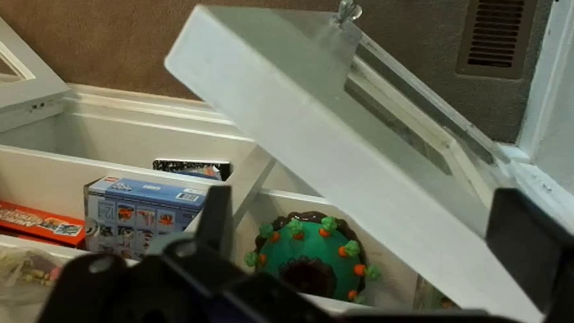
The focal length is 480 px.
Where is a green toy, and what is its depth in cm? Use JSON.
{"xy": [265, 250], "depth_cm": 78.2}
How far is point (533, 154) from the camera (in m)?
1.038
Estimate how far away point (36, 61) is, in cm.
111.6
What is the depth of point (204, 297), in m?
0.097
